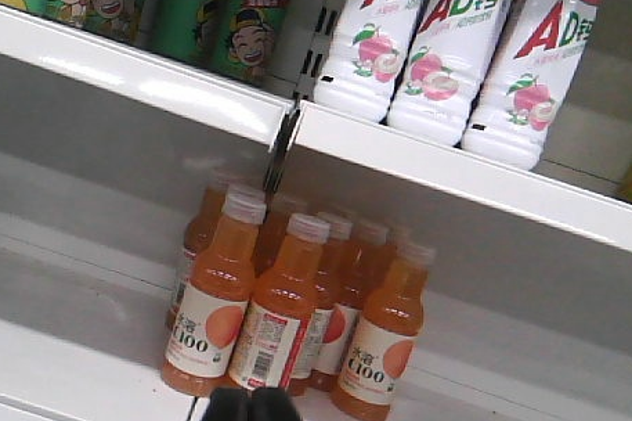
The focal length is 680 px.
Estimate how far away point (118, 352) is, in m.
0.700
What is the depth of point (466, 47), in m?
0.538
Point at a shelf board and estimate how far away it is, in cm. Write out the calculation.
Pixel: (234, 108)
Opposite edges: (38, 65), (53, 22)
Apparent size = √((53 − 38)² + (65 − 22)²) = 46 px
Real size ≈ 3.1 cm
Depth = focal length × real size / apparent size = 680 × 3.1 / 46 = 45.8 cm
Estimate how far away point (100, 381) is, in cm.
63.4
